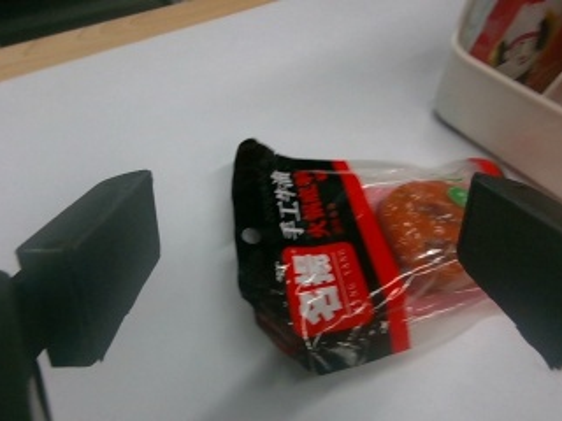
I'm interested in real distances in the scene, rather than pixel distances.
**Question:** Can you estimate how far pixel (x=252, y=146) is from pixel (x=418, y=30)?
**Answer:** approx. 238 millimeters

**Question:** Give the depth of pixel (x=418, y=30) relative to the camera.
**Answer:** approx. 337 millimeters

**Question:** What is the true 3D distance from pixel (x=122, y=344) to the snack packet located at (x=336, y=264)?
**Answer:** approx. 91 millimeters

**Question:** Which of the snack packet located at (x=336, y=264) and pixel (x=187, y=197) is at the greater distance from the camera?
**Answer:** pixel (x=187, y=197)

**Question:** Say which is more distant from the camera: pixel (x=197, y=90) or pixel (x=341, y=162).
**Answer:** pixel (x=197, y=90)

**Question:** I'm trying to tell which is farther from the camera, pixel (x=252, y=146) or pixel (x=122, y=344).
**Answer:** pixel (x=252, y=146)

